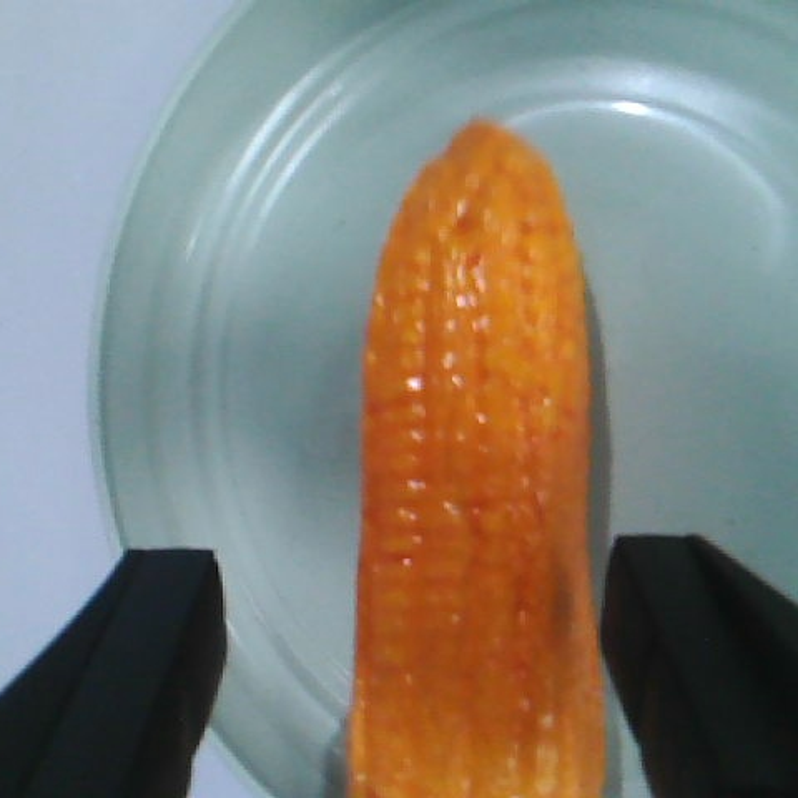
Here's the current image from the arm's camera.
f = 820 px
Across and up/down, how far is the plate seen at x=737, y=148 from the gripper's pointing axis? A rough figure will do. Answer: 6 centimetres to the right / 6 centimetres up
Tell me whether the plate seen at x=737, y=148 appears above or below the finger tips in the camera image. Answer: above
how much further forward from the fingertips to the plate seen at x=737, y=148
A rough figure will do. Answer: 6 centimetres
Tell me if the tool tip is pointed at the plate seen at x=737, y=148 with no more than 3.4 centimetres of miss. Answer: no
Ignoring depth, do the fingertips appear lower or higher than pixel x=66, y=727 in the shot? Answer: higher
